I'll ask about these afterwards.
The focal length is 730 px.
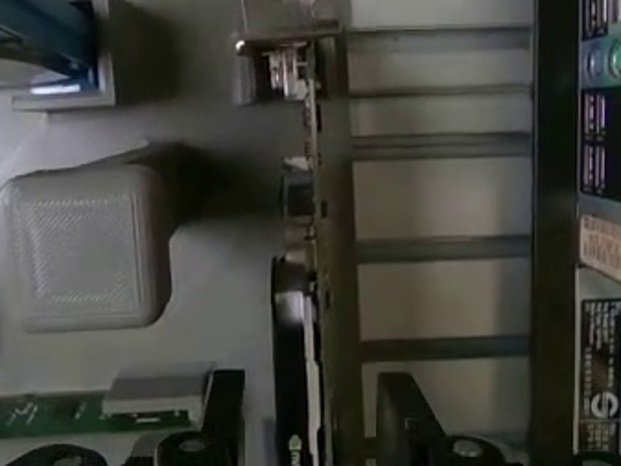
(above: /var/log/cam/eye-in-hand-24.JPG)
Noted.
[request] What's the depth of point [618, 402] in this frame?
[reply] 280 mm
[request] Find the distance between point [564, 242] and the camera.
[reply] 269 mm
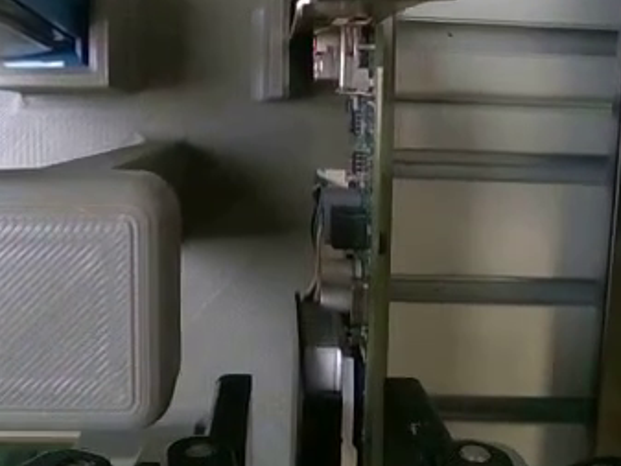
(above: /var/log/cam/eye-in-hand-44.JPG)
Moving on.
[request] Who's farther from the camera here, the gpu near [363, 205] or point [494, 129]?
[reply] point [494, 129]
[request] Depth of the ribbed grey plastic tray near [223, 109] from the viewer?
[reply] 213 mm
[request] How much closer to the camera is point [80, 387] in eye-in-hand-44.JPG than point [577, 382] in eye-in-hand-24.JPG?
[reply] 200 mm
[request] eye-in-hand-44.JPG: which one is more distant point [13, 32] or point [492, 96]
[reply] point [492, 96]
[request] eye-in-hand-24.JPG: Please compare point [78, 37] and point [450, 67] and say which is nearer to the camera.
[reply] point [78, 37]
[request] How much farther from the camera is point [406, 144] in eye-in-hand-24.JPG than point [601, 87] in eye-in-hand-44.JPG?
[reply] 47 mm
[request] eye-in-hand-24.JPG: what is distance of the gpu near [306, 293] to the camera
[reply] 198 mm
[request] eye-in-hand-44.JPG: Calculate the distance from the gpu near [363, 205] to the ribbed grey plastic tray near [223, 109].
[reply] 82 mm
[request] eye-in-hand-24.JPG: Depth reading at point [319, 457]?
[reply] 206 mm
